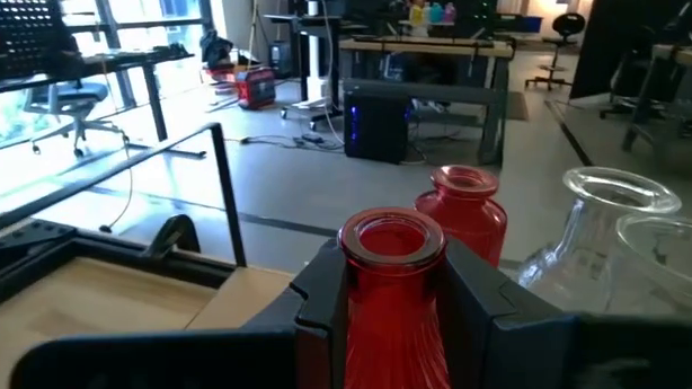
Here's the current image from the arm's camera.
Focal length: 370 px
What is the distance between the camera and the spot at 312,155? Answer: 3.01 m.
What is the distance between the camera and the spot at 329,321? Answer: 0.06 m.
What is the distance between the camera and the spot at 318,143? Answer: 3.24 m.
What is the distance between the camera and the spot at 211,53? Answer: 4.62 m.
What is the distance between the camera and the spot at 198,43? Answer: 4.63 m.
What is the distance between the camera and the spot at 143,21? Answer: 3.97 m.
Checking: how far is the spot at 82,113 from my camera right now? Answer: 2.94 m.
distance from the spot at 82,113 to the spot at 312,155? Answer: 1.87 m.
